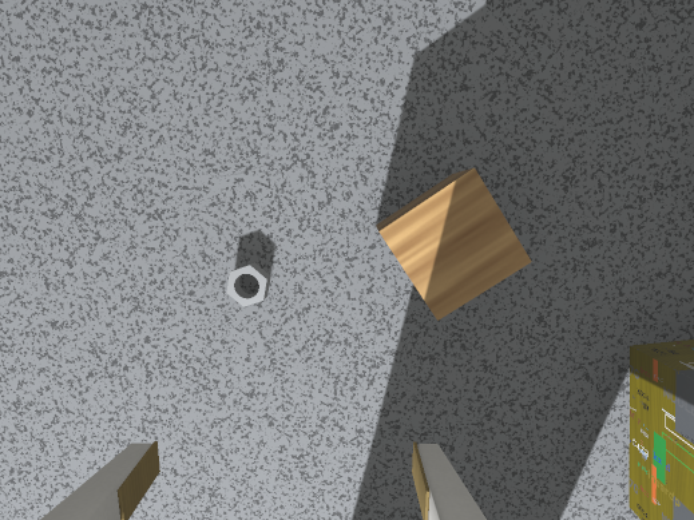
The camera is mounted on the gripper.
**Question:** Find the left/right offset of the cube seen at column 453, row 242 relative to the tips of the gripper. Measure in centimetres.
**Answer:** Right 5.2 cm.

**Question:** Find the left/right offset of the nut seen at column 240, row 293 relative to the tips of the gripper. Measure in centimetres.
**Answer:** Left 3.2 cm.

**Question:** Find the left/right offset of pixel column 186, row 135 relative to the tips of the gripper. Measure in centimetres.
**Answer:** Left 5.2 cm.

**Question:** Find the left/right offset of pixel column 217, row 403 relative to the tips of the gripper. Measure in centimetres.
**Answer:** Left 4.6 cm.

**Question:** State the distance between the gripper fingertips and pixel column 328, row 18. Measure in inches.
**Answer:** 6.4 in.

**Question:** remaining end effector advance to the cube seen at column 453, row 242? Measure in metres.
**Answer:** 0.058 m.

